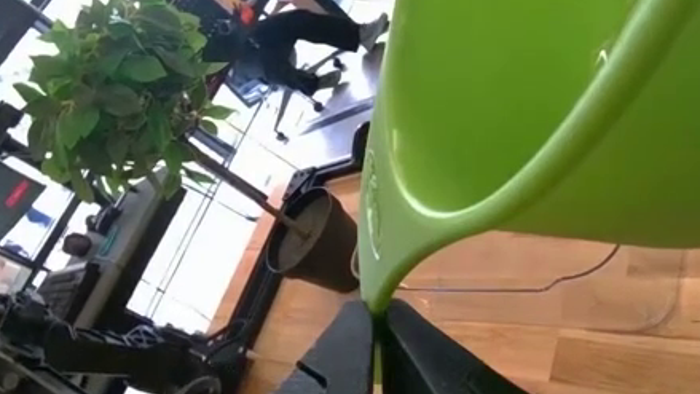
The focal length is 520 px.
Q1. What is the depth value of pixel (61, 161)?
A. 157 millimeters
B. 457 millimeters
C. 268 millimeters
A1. B

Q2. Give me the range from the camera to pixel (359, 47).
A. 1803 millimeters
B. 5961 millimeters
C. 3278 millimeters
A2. C

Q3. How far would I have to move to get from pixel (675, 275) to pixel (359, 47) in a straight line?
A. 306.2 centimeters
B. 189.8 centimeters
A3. A

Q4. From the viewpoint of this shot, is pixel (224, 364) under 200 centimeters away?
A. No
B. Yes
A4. B

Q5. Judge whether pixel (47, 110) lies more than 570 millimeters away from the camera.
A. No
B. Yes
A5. A

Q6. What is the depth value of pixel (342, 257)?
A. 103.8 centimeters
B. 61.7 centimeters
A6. B

